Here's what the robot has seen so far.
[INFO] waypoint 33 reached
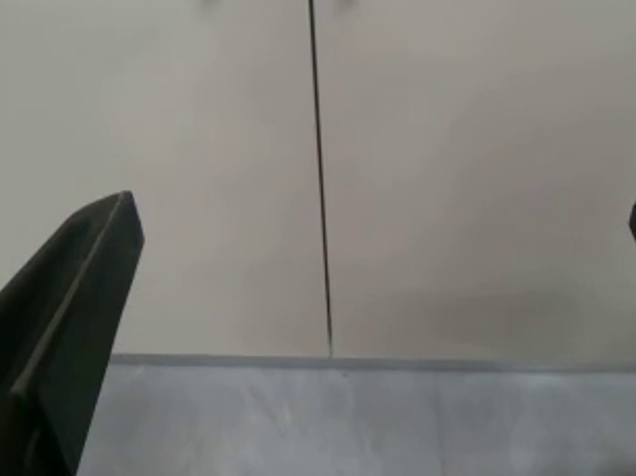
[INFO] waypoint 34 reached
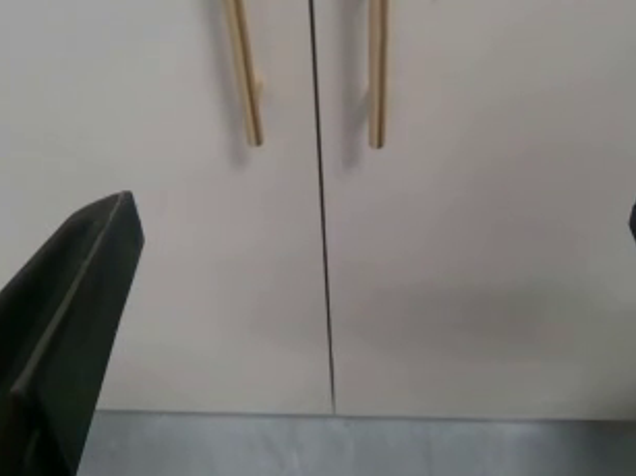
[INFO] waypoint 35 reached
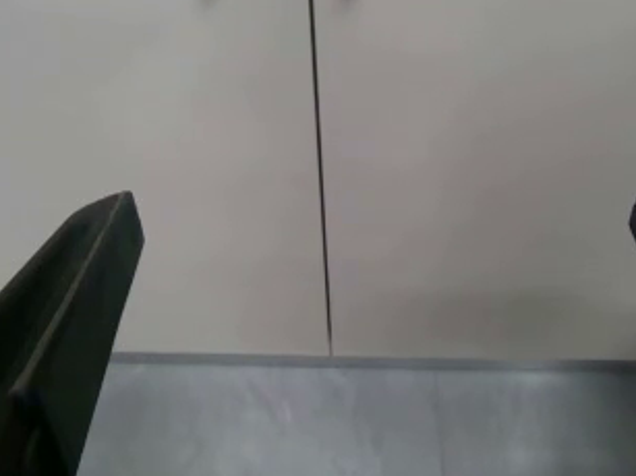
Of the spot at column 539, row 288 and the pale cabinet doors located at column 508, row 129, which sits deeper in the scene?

the spot at column 539, row 288

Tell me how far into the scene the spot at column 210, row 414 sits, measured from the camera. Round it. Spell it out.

seventy-six centimetres

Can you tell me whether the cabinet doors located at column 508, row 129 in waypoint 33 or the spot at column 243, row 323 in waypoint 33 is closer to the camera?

the cabinet doors located at column 508, row 129 in waypoint 33

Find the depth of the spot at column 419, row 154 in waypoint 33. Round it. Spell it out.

forty-six centimetres

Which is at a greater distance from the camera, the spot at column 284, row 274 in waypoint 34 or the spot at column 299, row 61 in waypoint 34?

the spot at column 284, row 274 in waypoint 34

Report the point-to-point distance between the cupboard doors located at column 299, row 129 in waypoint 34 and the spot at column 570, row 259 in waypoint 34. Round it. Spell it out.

twenty-five centimetres

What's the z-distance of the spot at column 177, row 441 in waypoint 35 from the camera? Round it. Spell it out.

seventy-four centimetres

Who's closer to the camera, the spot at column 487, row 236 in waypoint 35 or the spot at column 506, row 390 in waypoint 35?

the spot at column 487, row 236 in waypoint 35

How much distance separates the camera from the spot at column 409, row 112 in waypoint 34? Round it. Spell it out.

forty-three centimetres

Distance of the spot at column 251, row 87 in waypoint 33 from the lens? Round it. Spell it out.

forty-two centimetres

